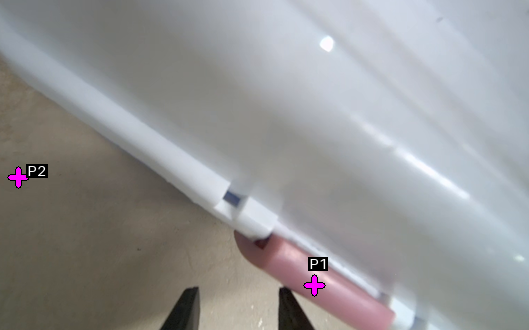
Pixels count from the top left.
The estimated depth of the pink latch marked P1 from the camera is 7.4 cm.
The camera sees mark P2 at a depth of 11.0 cm.
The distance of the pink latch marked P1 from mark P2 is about 15.3 cm.
